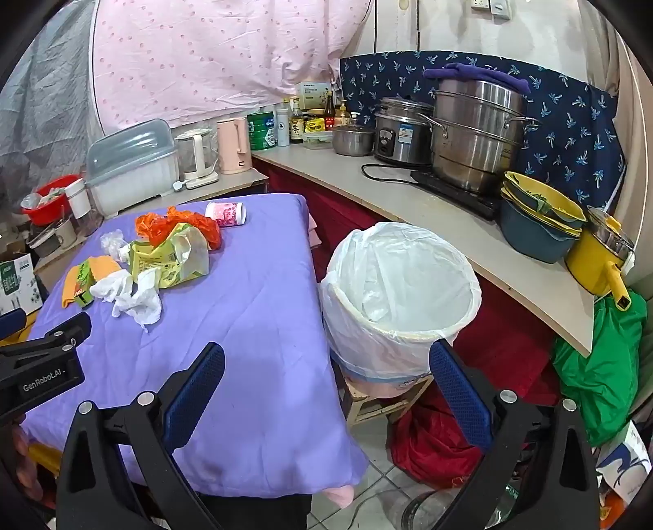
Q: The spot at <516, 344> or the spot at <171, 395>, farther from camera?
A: The spot at <516, 344>, by depth.
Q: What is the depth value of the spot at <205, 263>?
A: I'd estimate 0.414 metres.
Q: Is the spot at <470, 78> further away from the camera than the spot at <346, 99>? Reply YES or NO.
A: NO
